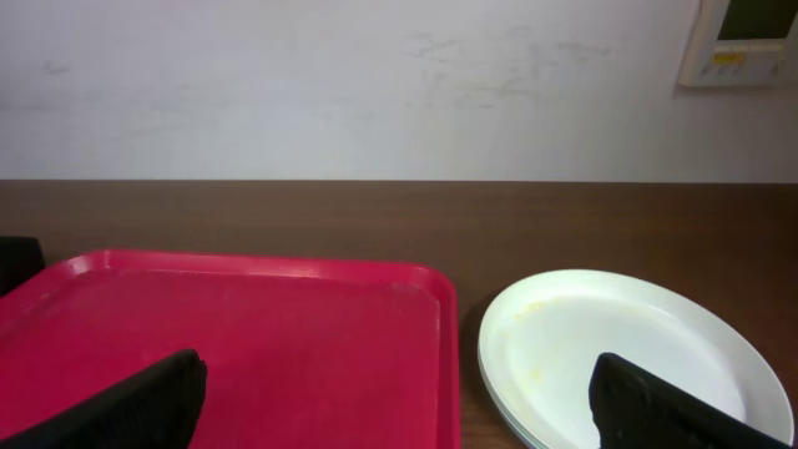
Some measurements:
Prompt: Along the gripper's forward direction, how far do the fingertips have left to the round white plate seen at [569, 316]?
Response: Approximately 205 mm.

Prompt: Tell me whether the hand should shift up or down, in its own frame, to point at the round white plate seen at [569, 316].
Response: Down.

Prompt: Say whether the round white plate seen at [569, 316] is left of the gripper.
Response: Nope.

